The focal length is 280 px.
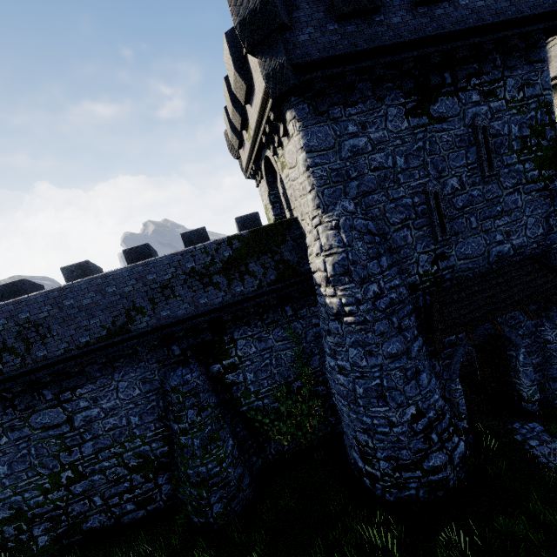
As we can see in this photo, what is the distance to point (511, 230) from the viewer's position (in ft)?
34.0

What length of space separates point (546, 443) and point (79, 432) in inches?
696

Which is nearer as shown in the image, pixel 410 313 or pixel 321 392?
pixel 410 313

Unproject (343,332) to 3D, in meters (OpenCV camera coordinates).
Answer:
(2.17, 1.82, 9.33)

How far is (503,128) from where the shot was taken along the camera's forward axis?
9.88m

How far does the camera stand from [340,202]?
29.3ft

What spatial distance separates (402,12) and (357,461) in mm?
15212

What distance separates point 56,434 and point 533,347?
1931 centimetres

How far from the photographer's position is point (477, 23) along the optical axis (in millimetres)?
8711

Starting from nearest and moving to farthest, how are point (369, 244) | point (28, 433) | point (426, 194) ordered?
point (369, 244), point (426, 194), point (28, 433)

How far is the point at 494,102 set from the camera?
970cm

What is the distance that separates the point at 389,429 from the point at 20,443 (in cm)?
1382

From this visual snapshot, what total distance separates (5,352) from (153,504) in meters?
8.58

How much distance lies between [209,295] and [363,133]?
7940mm

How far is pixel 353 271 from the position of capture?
870 cm

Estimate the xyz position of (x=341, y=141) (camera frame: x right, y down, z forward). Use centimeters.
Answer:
(200, -435, 883)

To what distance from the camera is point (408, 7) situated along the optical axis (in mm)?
8305

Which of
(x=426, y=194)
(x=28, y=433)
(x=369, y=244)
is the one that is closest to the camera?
(x=369, y=244)

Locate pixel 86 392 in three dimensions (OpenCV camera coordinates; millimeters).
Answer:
(-7628, 4515, 11070)

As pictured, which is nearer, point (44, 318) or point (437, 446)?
point (437, 446)

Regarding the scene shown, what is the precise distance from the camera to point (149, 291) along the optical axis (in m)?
10.7

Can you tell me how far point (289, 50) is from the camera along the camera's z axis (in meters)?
7.80

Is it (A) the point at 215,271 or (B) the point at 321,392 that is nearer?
(A) the point at 215,271
